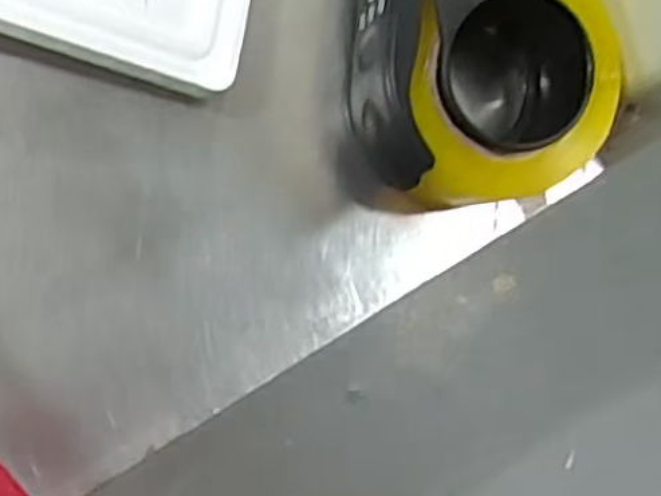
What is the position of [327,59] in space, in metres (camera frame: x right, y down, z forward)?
(-0.005, -0.100, 0.476)

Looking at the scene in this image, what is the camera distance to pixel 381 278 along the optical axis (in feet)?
1.56

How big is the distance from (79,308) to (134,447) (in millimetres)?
77

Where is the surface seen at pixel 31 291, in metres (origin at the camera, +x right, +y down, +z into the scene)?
(-0.154, 0.022, 0.417)

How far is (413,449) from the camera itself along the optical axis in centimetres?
134.7

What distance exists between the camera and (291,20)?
472 millimetres

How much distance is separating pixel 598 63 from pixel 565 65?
23mm

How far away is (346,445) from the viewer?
1.35 m

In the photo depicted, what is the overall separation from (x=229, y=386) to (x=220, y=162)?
11.8 centimetres

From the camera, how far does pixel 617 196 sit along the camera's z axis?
133.6 cm

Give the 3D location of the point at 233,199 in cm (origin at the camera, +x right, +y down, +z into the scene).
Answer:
(-5.3, -2.5, 45.3)

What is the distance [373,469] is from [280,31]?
3.328ft

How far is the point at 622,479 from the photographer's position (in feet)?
4.48

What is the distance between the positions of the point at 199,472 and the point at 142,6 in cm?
84.6

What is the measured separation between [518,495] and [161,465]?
1.876 ft

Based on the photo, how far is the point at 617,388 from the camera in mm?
1392

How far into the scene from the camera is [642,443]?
1.38 meters

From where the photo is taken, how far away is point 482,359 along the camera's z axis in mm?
1334
